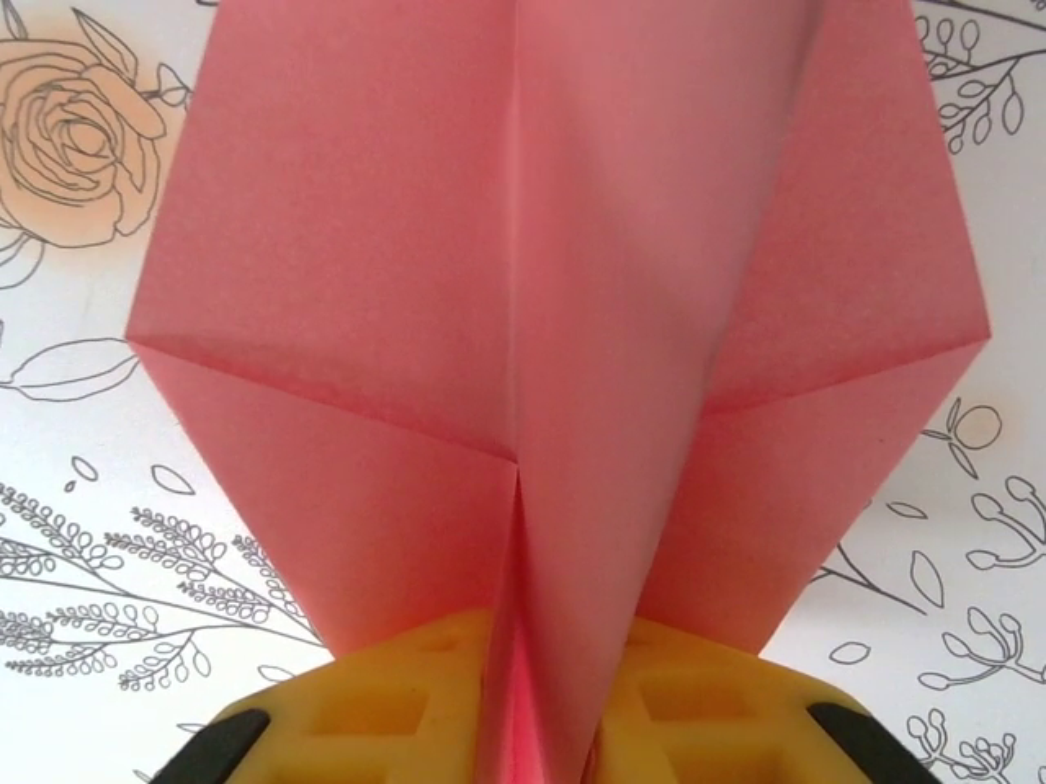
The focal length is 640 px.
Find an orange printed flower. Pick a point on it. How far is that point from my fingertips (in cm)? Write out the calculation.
Where the fingertips would meet: at (535, 634), depth ≈ 9.3 cm
Orange printed flower: at (82, 131), depth ≈ 8.3 cm
Ahead = object depth - fingertip depth = 8.3 - 9.3 = -1.0 cm
Right of the fingertips ≈ -6.0 cm
Down from the fingertips ≈ -7.0 cm
Total distance = √(ahead² + right² + down²) = √((-1.0)² + (-6.0)² + (-7.0)²) = 9.3 cm
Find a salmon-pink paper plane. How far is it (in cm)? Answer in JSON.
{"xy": [553, 311], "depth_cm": 7.4}
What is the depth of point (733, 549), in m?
0.089
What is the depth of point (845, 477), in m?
0.089
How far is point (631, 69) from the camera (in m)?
0.064
